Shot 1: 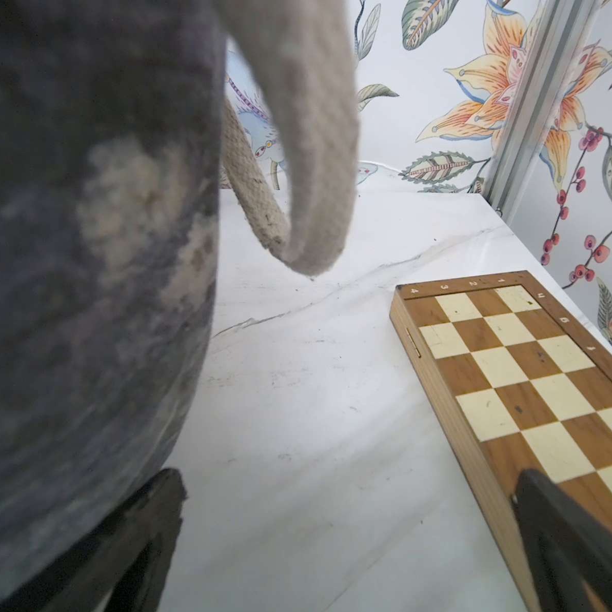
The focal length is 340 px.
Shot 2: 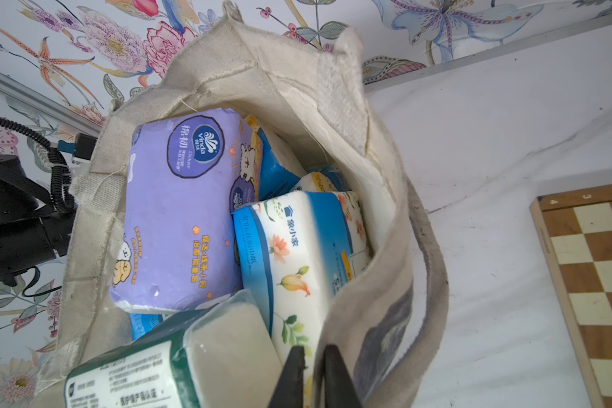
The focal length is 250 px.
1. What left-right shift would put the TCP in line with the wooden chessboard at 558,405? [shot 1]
My estimate is 4.7 inches right.
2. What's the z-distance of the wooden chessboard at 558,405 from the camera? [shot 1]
It's roughly 7.8 inches from the lens.
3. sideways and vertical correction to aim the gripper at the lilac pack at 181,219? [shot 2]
Slide 3.4 inches left and 0.5 inches up.
